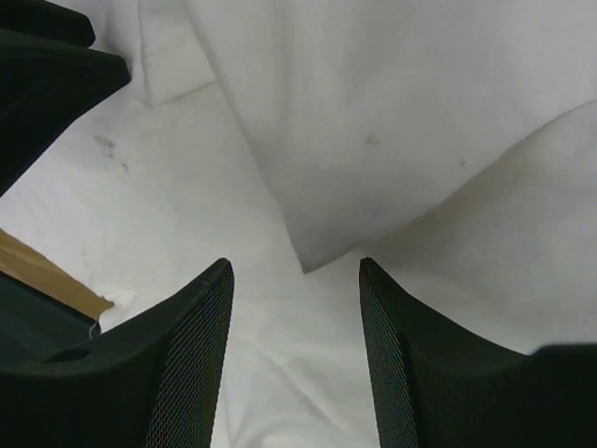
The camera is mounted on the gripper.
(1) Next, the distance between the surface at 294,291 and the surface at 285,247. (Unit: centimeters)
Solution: About 2.1 cm, straight-line.
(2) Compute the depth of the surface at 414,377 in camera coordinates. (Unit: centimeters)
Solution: Maybe 7.0 cm.
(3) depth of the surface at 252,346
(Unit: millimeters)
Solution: Approximately 225 mm.
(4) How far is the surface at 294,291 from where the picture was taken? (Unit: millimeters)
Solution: Maybe 195 mm.
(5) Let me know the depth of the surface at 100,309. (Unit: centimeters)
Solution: Approximately 29.3 cm.
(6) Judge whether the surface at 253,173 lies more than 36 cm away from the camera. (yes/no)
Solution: no
